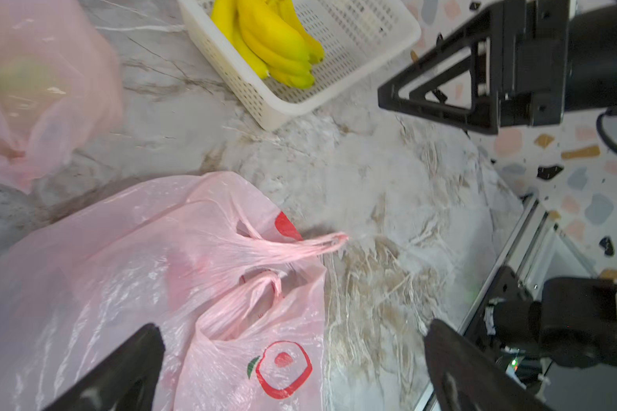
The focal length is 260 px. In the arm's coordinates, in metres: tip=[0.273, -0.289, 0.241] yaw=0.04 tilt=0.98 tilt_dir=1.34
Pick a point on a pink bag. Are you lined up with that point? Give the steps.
Pink bag: pixel (255, 367)
Spot straight below the gripper: (219, 328)
Offset right in the image ≈ 0.040 m
Offset up in the image ≈ -0.034 m
Image right, in the arm's axes = (cos(yaw), sin(yaw)) = (cos(0.04), sin(0.04)) = (0.999, 0.040)
Image up, in the arm's axes = (-sin(yaw), cos(yaw)) = (-0.040, 0.999)
Move = offset right × image right + offset up × image up = 0.040 × (0.999, 0.040) + (-0.034) × (-0.040, 0.999) = (0.041, -0.032) m
New position = tip + move = (0.273, -0.289) + (0.041, -0.032) = (0.314, -0.321) m
Distance to move = √(0.041² + (-0.032)²) = 0.052 m
Lined up (within 0.02 m)? 0.052 ≥ 0.02, so no
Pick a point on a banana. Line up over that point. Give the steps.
Banana: pixel (268, 29)
Spot straight below the gripper: (219, 328)
Offset right in the image ≈ 0.011 m
Offset up in the image ≈ 0.319 m
Image right, in the arm's axes = (cos(yaw), sin(yaw)) = (cos(0.04), sin(0.04)) = (0.999, 0.040)
Image up, in the arm's axes = (-sin(yaw), cos(yaw)) = (-0.040, 0.999)
Move = offset right × image right + offset up × image up = 0.011 × (0.999, 0.040) + 0.319 × (-0.040, 0.999) = (-0.002, 0.319) m
New position = tip + move = (0.273, -0.289) + (-0.002, 0.319) = (0.271, 0.030) m
Distance to move = √((-0.002)² + 0.319²) = 0.319 m
Lined up to begin with (within 0.02 m)? 0.319 ≥ 0.02, so no
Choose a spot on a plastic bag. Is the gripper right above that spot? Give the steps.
Plastic bag: pixel (139, 261)
Spot straight below the gripper: (219, 328)
Offset right in the image ≈ -0.086 m
Offset up in the image ≈ 0.057 m
Image right, in the arm's axes = (cos(yaw), sin(yaw)) = (cos(0.04), sin(0.04)) = (0.999, 0.040)
Image up, in the arm's axes = (-sin(yaw), cos(yaw)) = (-0.040, 0.999)
Move = offset right × image right + offset up × image up = -0.086 × (0.999, 0.040) + 0.057 × (-0.040, 0.999) = (-0.088, 0.054) m
New position = tip + move = (0.273, -0.289) + (-0.088, 0.054) = (0.185, -0.235) m
Distance to move = √((-0.088)² + 0.054²) = 0.103 m
Lined up (within 0.02 m)? 0.103 ≥ 0.02, so no
